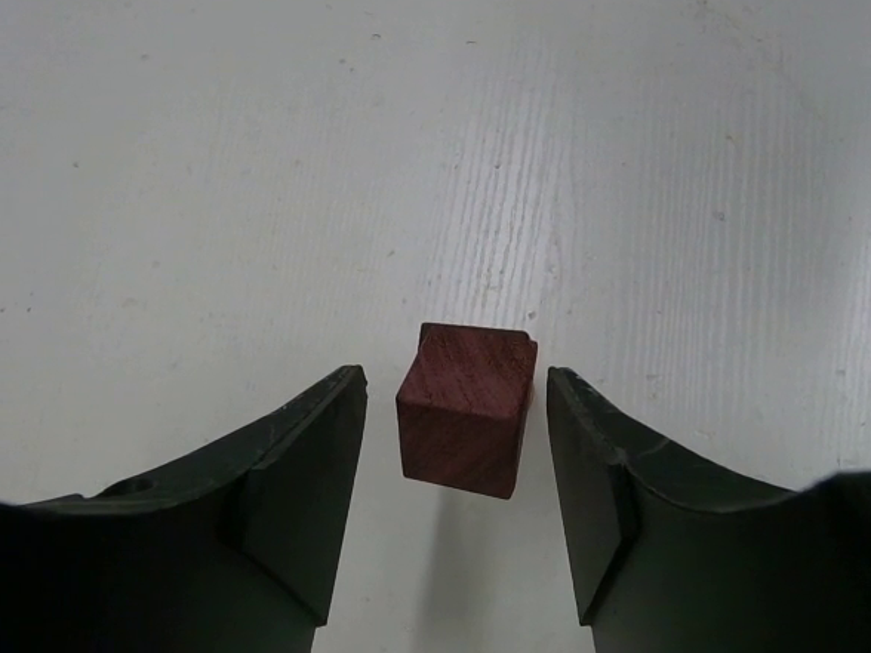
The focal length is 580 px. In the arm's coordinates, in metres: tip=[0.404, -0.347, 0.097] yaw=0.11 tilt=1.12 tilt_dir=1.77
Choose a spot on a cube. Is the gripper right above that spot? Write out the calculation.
Cube: at (467, 410)
Going straight down, the gripper lands at: (451, 380)
Offset right in the picture ≈ 0.006 m
Offset up in the picture ≈ -0.009 m
Picture right, in the arm's axes = (cos(yaw), sin(yaw)) = (cos(0.11), sin(0.11)) = (0.994, 0.110)
Picture up, in the arm's axes = (-sin(yaw), cos(yaw)) = (-0.110, 0.994)
Move = offset right × picture right + offset up × picture up = 0.006 × (0.994, 0.110) + (-0.009) × (-0.110, 0.994) = (0.007, -0.008) m
Target = tip + move = (0.404, -0.347) + (0.007, -0.008) = (0.411, -0.355) m
Length of the move = √(0.007² + (-0.008)²) = 0.011 m
Lined up (within 0.02 m)? 0.011 < 0.02, so yes
